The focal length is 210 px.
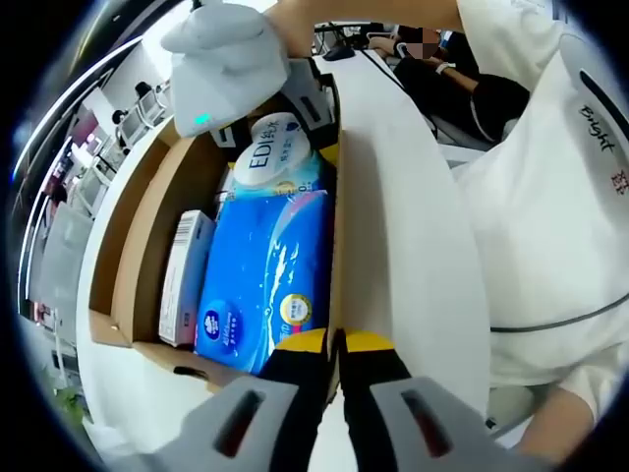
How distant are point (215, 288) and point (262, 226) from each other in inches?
2.28

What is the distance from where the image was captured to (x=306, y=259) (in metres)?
0.131

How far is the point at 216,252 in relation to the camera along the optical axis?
14.6 cm

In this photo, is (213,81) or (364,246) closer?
(213,81)

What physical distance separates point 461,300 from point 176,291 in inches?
9.52

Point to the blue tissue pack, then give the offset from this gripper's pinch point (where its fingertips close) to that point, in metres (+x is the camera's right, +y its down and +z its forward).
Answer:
[265,275], offset (-0.038, -0.027, 0.003)

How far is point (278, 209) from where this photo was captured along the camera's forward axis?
0.485 ft

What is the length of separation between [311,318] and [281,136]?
0.165 meters

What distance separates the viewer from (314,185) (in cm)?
16.1

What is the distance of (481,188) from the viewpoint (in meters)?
0.182

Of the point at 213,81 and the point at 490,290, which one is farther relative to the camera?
the point at 490,290

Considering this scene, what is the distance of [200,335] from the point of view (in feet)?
0.393

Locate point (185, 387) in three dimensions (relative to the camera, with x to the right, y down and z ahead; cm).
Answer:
(-17.1, 17.7, 15.3)

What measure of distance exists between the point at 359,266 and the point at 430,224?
0.274ft

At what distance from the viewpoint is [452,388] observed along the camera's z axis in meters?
0.121

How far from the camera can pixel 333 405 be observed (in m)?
0.135

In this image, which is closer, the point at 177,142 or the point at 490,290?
the point at 490,290

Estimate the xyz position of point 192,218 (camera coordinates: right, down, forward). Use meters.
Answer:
(-0.122, -0.018, 0.155)
